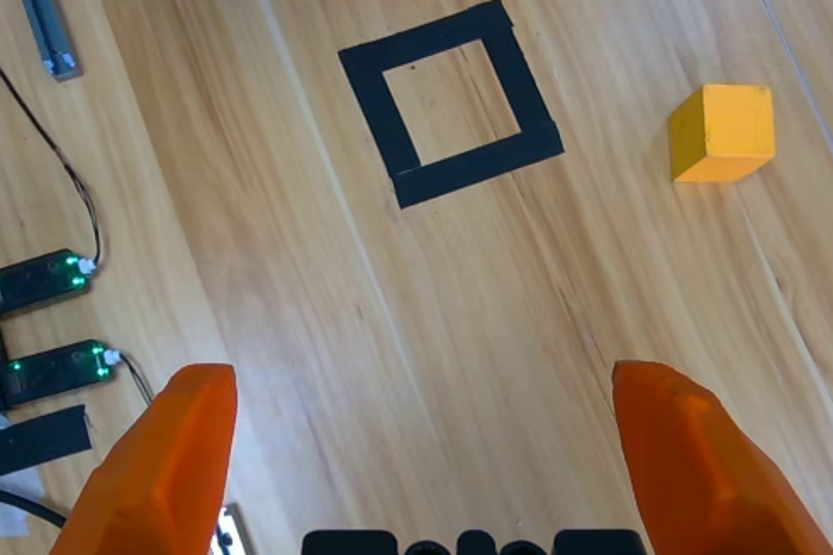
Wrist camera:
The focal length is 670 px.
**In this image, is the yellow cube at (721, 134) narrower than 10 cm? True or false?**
True

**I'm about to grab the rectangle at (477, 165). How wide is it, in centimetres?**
10.2

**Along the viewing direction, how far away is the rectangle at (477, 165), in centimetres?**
38.4

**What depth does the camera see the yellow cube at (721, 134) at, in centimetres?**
35.0

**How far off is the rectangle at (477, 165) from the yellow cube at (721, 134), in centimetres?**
13.1

